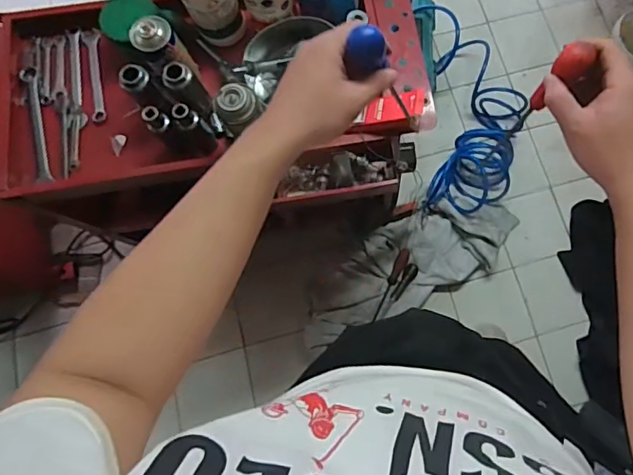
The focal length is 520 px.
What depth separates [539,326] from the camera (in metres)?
1.50

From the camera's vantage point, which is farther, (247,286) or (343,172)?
(247,286)

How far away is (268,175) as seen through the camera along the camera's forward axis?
0.46 meters

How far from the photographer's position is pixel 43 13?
1.05 metres

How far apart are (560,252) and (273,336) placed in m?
0.87

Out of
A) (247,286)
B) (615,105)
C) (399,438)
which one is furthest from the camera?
(247,286)

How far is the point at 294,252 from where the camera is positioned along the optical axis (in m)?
1.54

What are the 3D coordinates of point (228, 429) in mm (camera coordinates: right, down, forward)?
(-45, 102, 313)

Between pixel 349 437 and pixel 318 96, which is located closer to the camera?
pixel 349 437

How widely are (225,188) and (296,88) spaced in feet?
0.35

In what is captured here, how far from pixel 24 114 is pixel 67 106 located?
76 millimetres

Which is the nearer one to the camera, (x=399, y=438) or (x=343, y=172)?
(x=399, y=438)

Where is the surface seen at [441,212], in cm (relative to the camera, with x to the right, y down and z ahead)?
(37.6, -7.6, 152.1)

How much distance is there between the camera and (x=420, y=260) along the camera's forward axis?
152.7 centimetres

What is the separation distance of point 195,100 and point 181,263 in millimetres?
573

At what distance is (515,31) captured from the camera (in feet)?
5.52

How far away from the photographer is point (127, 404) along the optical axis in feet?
1.41

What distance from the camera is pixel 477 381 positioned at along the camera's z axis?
18.79 inches

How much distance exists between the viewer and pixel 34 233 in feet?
5.39

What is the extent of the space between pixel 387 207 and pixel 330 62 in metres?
0.83

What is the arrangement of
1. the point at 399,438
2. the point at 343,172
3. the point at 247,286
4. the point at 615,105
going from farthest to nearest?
the point at 247,286, the point at 343,172, the point at 615,105, the point at 399,438

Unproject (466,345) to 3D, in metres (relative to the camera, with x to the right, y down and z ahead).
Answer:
(0.146, 0.102, 0.502)

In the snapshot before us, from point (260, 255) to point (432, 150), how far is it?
0.62 meters
